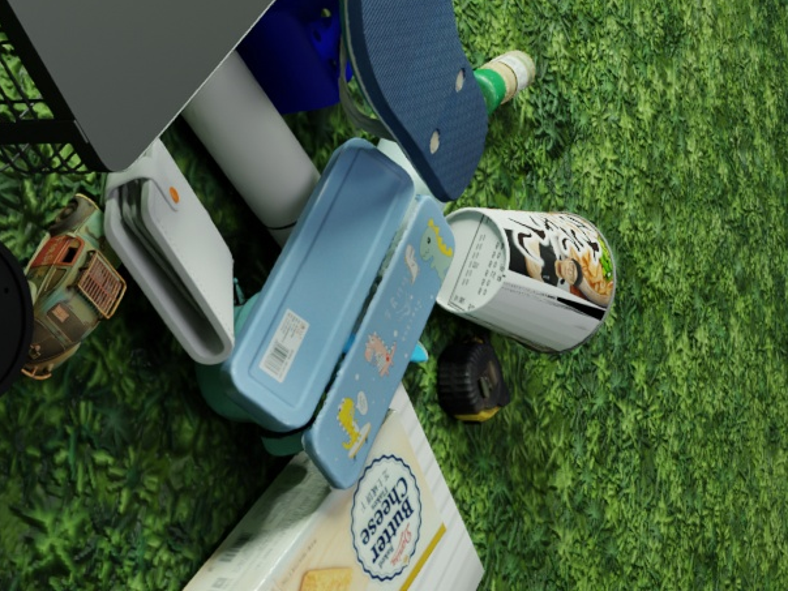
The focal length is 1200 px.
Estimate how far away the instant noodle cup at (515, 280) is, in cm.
99.4
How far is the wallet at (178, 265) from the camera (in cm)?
71.6
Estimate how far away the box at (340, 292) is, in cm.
76.5
